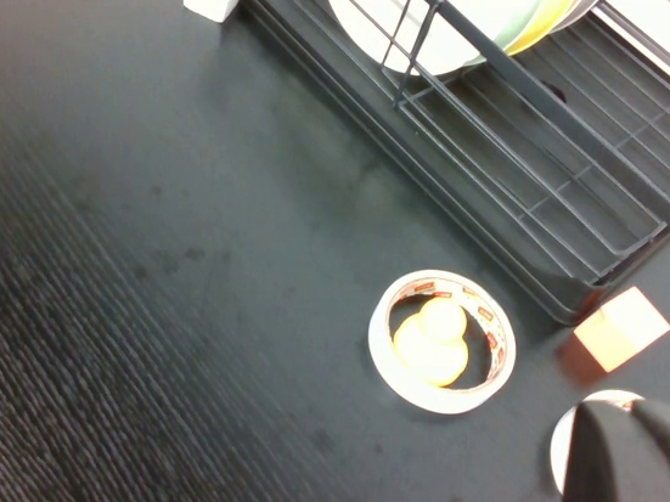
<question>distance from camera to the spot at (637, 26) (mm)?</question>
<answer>702mm from the camera.</answer>
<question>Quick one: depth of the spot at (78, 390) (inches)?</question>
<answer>Looks like 16.2in.</answer>
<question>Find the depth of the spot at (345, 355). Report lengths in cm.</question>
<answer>The spot at (345, 355) sits about 46.4cm away.</answer>
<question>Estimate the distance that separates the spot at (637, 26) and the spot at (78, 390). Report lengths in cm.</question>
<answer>About 59.2cm.</answer>
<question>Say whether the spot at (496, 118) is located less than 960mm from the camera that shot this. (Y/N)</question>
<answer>Y</answer>
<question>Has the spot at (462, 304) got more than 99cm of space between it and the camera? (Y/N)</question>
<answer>N</answer>
